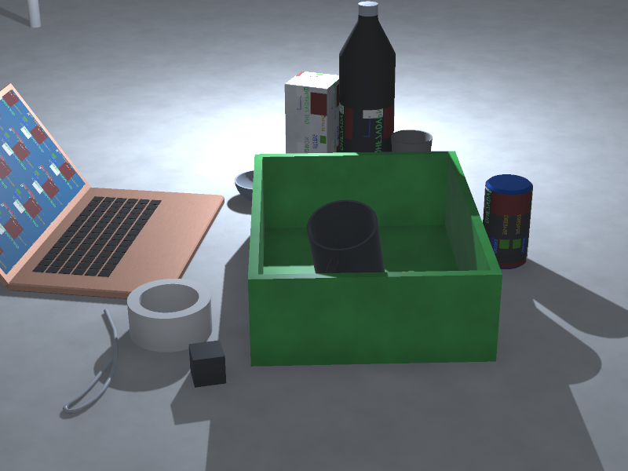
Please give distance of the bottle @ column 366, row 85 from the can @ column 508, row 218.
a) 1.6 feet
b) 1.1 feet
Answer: b) 1.1 feet
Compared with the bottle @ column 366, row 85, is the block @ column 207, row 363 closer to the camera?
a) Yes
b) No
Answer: a) Yes
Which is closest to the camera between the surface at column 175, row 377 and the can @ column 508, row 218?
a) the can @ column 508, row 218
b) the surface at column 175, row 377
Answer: b) the surface at column 175, row 377
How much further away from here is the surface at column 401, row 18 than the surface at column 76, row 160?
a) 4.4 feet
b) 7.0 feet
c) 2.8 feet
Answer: c) 2.8 feet
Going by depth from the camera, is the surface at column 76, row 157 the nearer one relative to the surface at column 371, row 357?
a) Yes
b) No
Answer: b) No
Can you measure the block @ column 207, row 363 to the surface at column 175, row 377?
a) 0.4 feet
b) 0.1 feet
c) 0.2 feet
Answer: c) 0.2 feet
